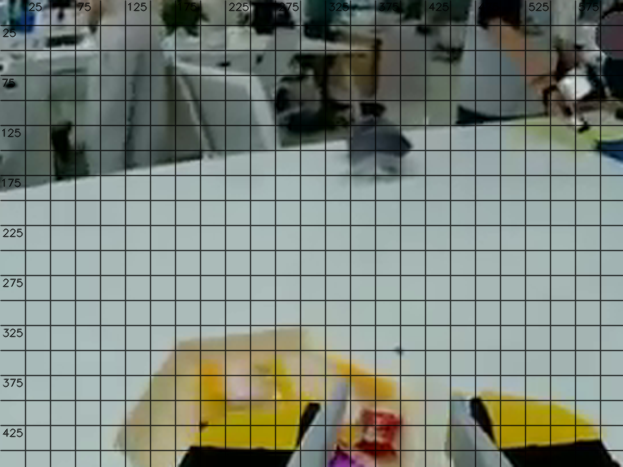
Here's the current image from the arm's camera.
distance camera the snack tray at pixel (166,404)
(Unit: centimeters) Depth: 33.7 centimetres.
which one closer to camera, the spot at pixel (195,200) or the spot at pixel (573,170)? The spot at pixel (195,200) is closest.
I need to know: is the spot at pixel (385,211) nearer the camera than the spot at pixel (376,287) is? no
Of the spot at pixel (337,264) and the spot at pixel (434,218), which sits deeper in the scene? My answer is the spot at pixel (434,218).
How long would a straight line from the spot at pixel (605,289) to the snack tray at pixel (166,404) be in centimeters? I'd say 49.5 centimetres.
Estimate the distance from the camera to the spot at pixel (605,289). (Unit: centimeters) The camera is 50.9 centimetres from the spot at pixel (605,289).
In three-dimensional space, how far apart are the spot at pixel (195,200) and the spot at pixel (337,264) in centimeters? Somewhere around 26.9 centimetres.
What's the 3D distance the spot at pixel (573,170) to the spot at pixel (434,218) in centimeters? Somewhere around 44.0 centimetres.
